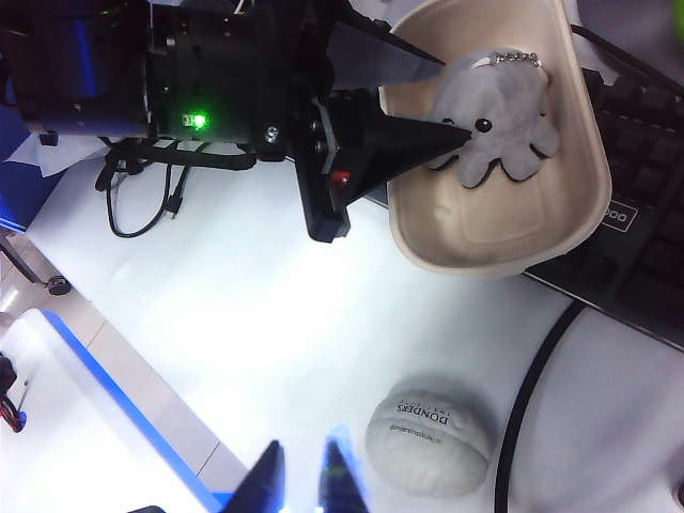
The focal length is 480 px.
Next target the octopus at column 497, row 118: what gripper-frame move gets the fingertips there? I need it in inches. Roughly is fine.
3 in to the right, then 0 in up, then 8 in forward
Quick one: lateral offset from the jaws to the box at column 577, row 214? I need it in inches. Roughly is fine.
5 in to the right
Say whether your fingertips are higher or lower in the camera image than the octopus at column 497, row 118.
lower
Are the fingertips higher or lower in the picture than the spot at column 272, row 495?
higher
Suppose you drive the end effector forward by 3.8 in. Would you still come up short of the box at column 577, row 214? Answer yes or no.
yes
